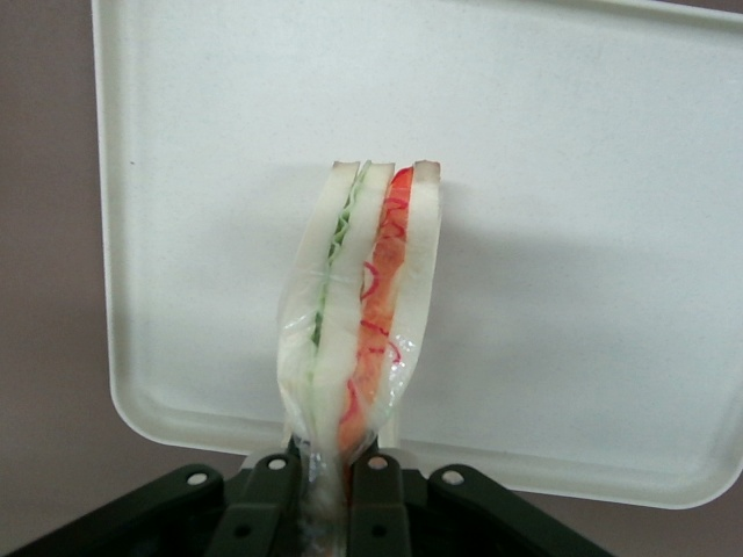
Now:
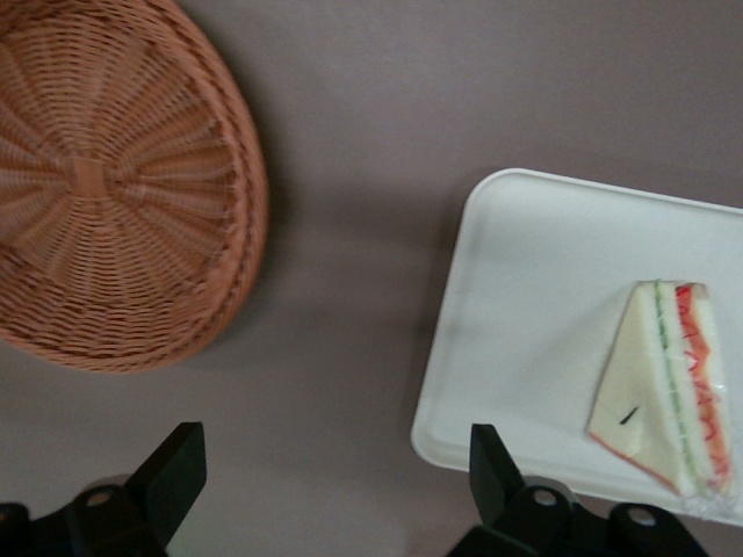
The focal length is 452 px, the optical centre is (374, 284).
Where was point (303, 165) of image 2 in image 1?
out of view
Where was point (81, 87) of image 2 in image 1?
out of view
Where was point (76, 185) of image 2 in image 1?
out of view
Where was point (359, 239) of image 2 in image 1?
out of view
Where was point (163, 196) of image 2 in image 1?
out of view
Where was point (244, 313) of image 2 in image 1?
out of view
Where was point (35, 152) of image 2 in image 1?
out of view
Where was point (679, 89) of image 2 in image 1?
out of view
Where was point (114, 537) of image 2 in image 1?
on the gripper
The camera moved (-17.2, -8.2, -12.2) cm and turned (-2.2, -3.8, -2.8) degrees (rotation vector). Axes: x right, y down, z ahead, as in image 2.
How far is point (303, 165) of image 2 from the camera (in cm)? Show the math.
Same point in image 1: out of view, so can't triangulate
Depth ≈ 33.6 cm
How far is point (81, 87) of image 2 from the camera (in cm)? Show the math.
Same point in image 1: out of view, so can't triangulate
Depth ≈ 32.0 cm
